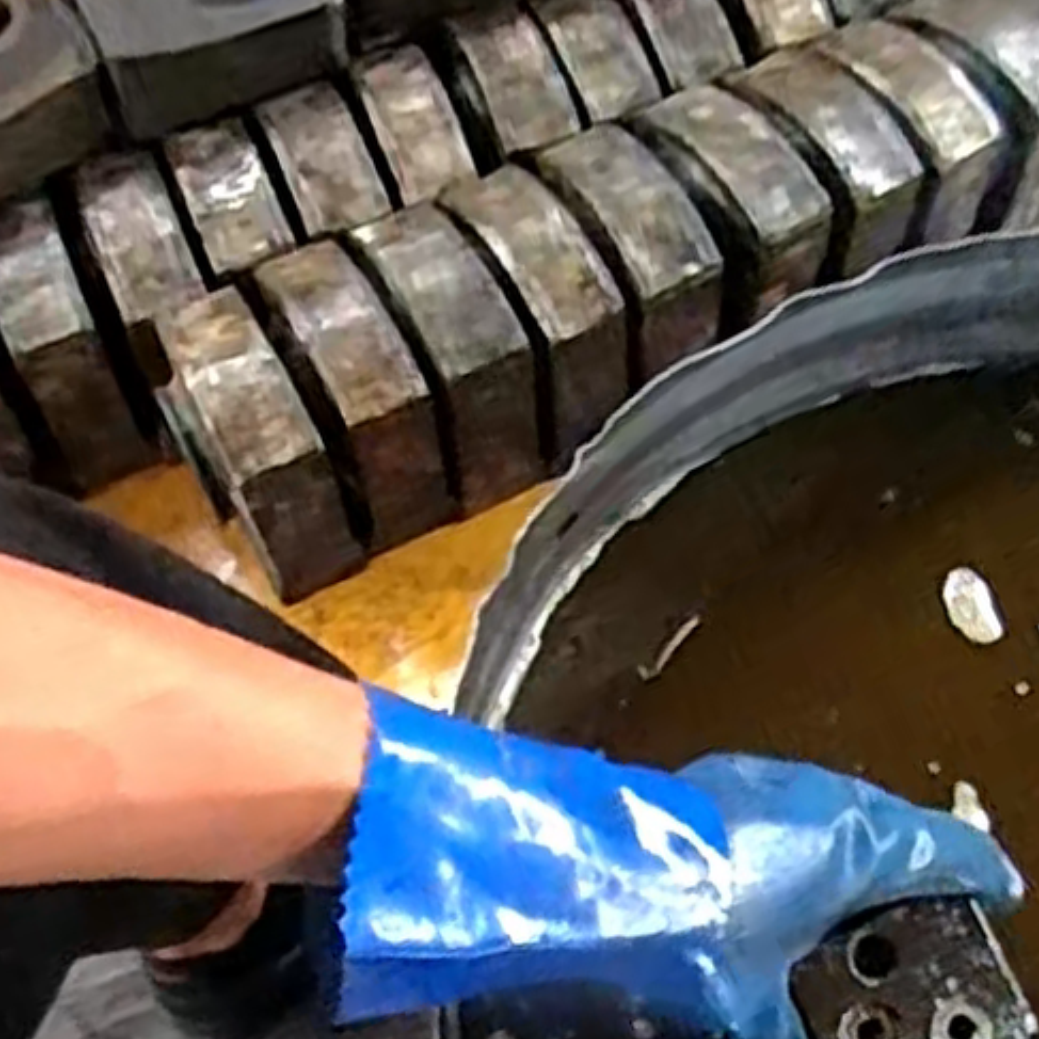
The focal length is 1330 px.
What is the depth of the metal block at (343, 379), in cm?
96.9
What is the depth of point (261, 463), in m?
0.914
